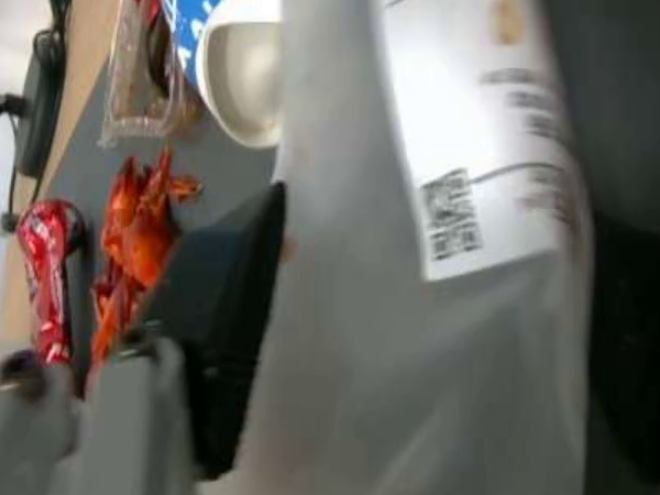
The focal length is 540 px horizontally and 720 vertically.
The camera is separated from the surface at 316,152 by twelve centimetres.
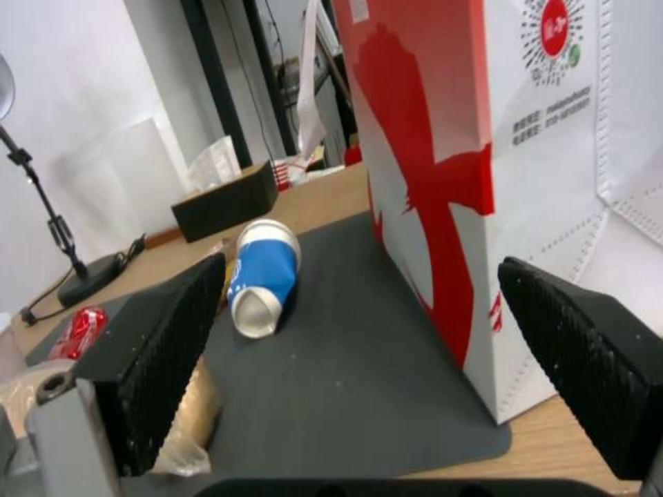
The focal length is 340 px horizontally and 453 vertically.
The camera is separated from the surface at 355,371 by thirty-four centimetres.
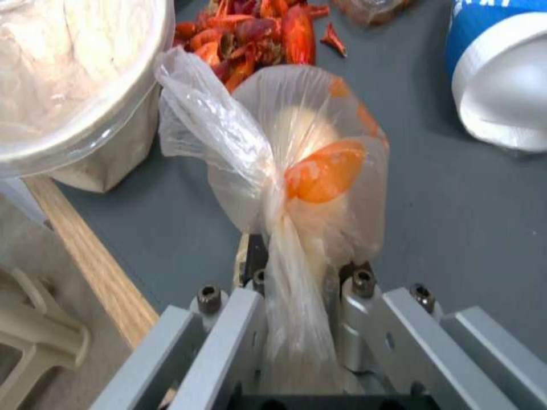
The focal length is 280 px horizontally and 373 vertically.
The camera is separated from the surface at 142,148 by nineteen centimetres.
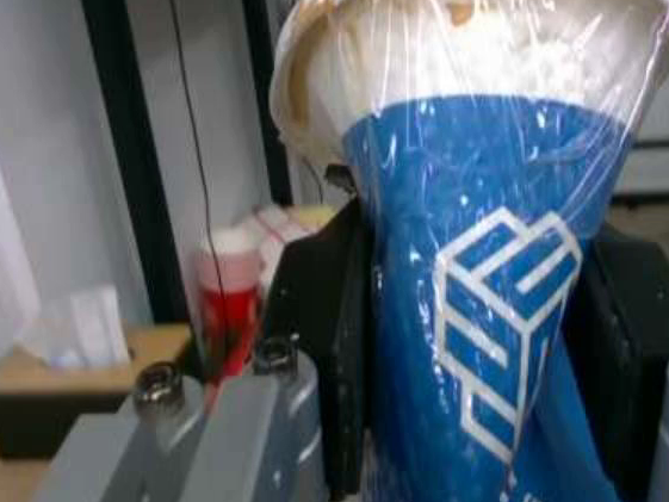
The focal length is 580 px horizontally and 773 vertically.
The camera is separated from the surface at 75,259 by eighty-nine centimetres.
